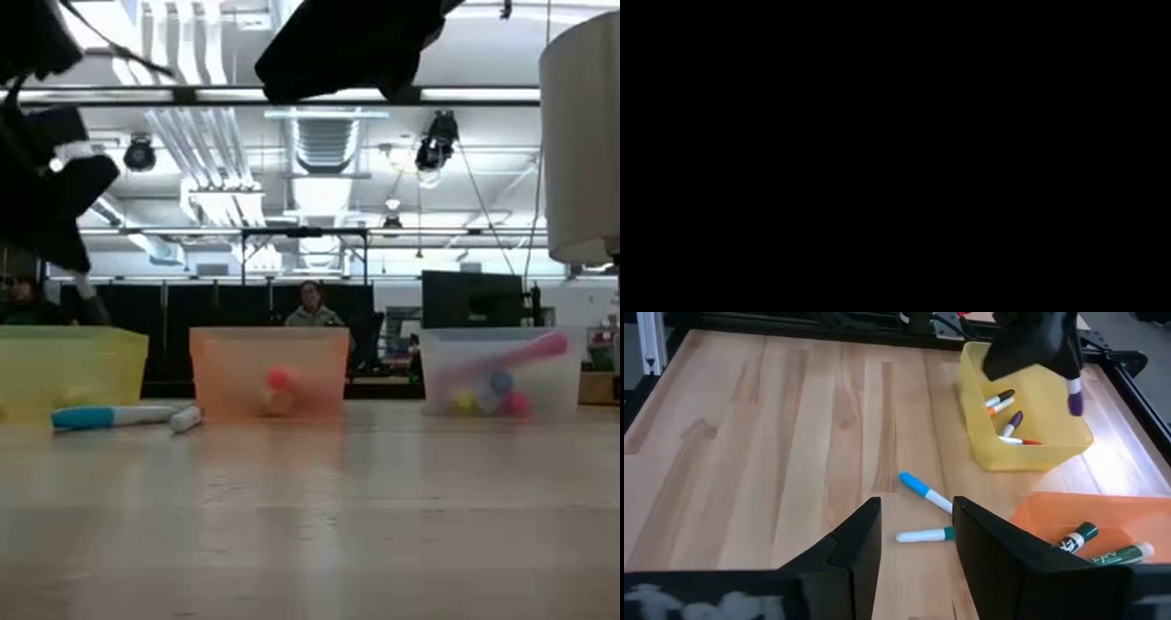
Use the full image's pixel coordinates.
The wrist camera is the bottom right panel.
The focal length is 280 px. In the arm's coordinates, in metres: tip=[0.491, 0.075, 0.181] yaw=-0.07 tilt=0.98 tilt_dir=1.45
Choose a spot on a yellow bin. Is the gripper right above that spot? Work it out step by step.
Yellow bin: at (1012, 424)
Where the gripper would land: (891, 598)
Offset right in the image ~ 0.172 m
Offset up in the image ~ 0.227 m
Image right, in the arm's axes = (cos(yaw), sin(yaw)) = (cos(-0.07), sin(-0.07)) = (0.998, -0.070)
Image up, in the arm's axes = (-sin(yaw), cos(yaw)) = (0.070, 0.998)
Move = offset right * image right + offset up * image up = 0.172 * (0.998, -0.070) + 0.227 * (0.070, 0.998) = (0.188, 0.215) m
New position = tip + move = (0.491, 0.075) + (0.188, 0.215) = (0.679, 0.290) m
Distance to move = sqrt(0.188**2 + 0.215**2) = 0.286 m
Lined up (within 0.02 m)? 0.286 >= 0.02, so no
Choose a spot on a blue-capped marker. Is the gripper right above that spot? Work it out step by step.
Blue-capped marker: at (923, 493)
Where the gripper would land: (891, 598)
Offset right in the image ~ 0.035 m
Offset up in the image ~ 0.110 m
Image right, in the arm's axes = (cos(yaw), sin(yaw)) = (cos(-0.07), sin(-0.07)) = (0.998, -0.070)
Image up, in the arm's axes = (-sin(yaw), cos(yaw)) = (0.070, 0.998)
Move = offset right * image right + offset up * image up = 0.035 * (0.998, -0.070) + 0.110 * (0.070, 0.998) = (0.043, 0.107) m
New position = tip + move = (0.491, 0.075) + (0.043, 0.107) = (0.534, 0.182) m
Distance to move = sqrt(0.043**2 + 0.107**2) = 0.115 m
Lined up (within 0.02 m)? 0.115 >= 0.02, so no
